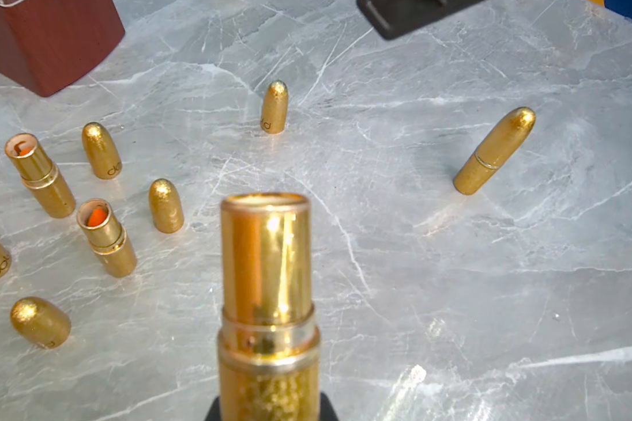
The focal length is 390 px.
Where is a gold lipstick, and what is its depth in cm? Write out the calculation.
Pixel: (270, 332)
Edge pixels: (219, 369), (318, 369)
Apparent size = 318 − 219 = 99 px
Real size ≈ 1.7 cm
Depth = focal length × real size ÷ apparent size = 390 × 1.7 ÷ 99 = 6.7 cm
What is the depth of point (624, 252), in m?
0.275
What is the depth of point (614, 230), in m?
0.283
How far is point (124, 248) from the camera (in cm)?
21.2
